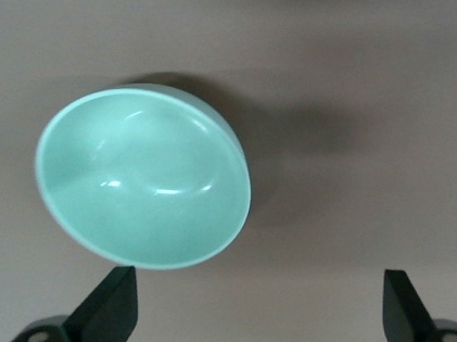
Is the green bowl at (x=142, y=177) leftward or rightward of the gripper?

left

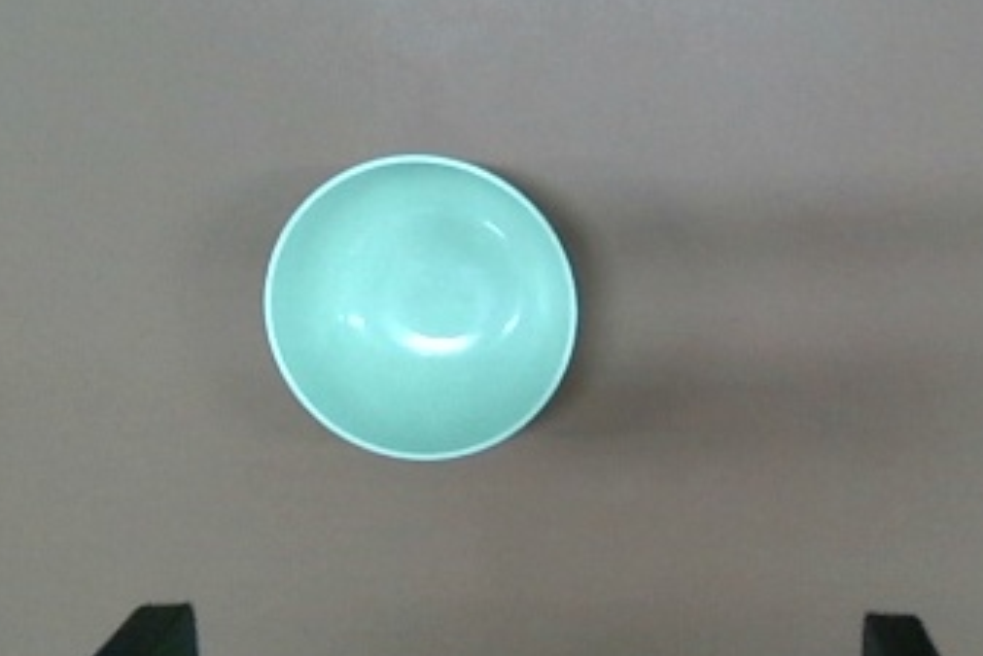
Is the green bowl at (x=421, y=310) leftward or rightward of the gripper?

left

